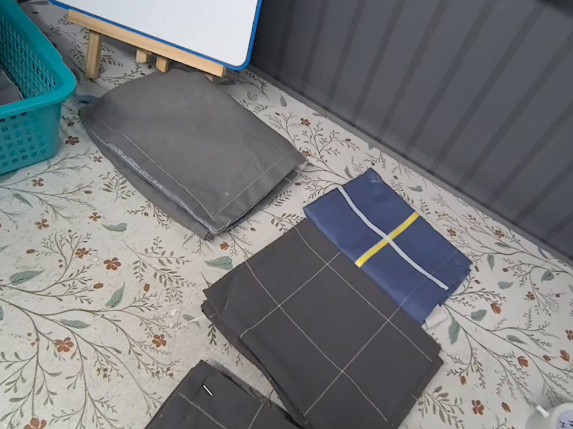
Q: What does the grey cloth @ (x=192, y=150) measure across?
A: 0.179 m
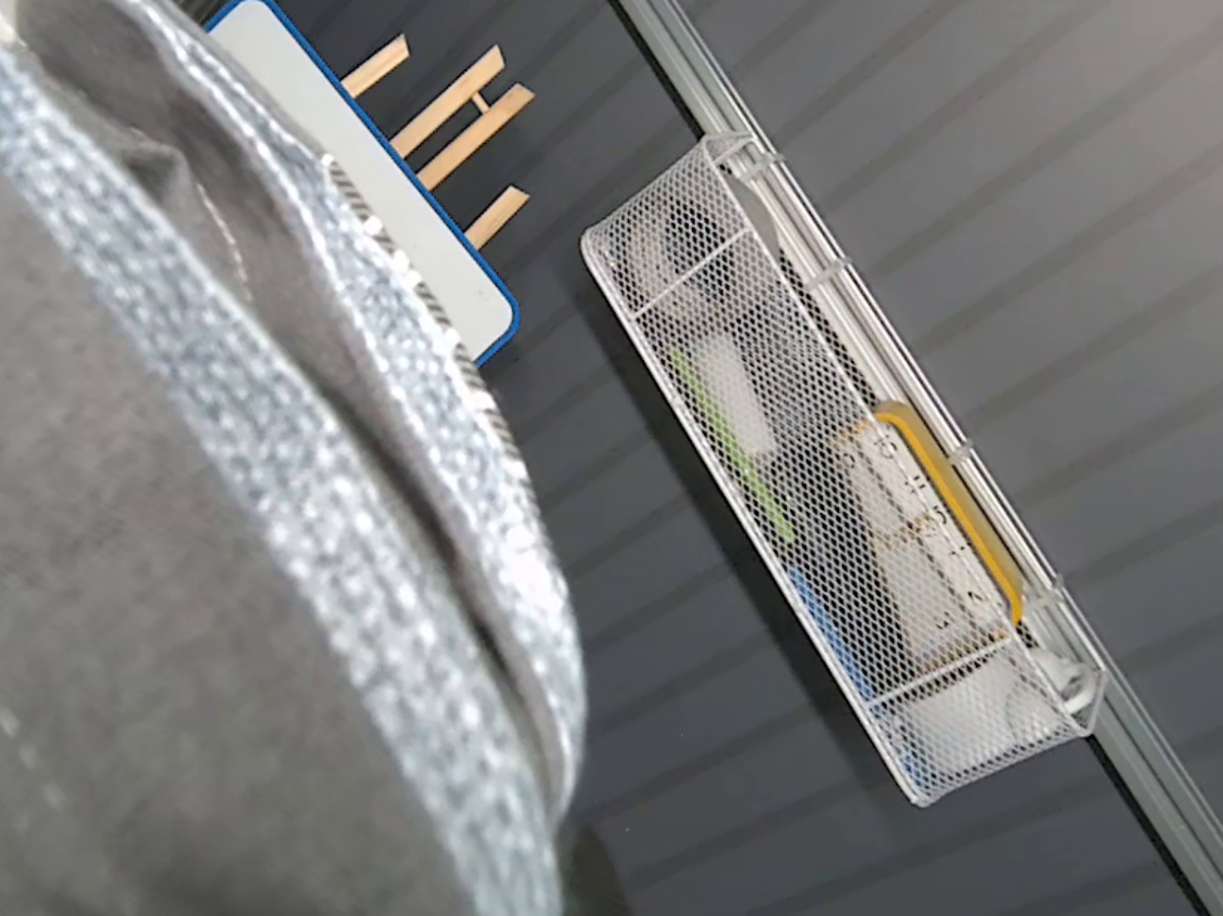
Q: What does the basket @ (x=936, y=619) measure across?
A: 0.150 m
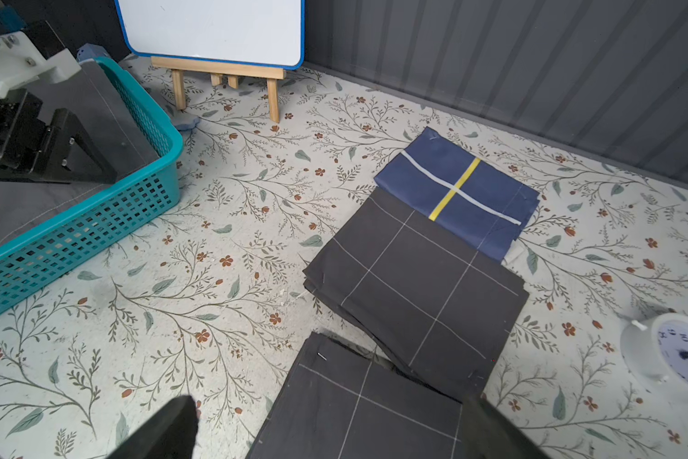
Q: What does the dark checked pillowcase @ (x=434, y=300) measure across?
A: 0.238 m
